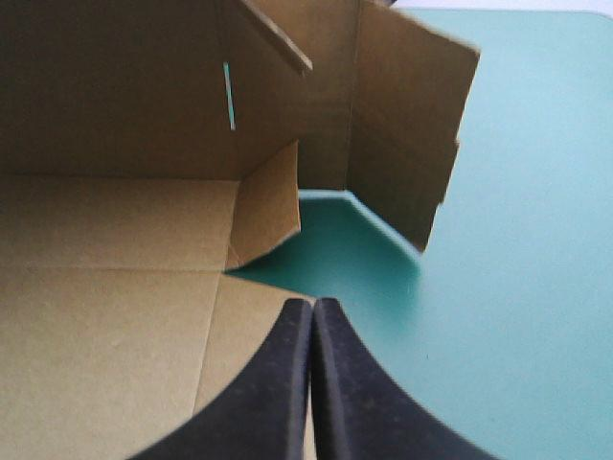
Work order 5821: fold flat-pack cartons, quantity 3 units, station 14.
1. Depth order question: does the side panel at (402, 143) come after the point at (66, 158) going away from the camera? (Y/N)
N
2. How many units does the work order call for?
The work order calls for 3 units.
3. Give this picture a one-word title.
Cardboard
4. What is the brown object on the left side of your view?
It is an open, partly folded cardboard box.
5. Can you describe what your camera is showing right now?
A brown cardboard box with its flaps open lies on a plain blue-green surface, with the dark tip of a gripper pointing in from the bottom edge.
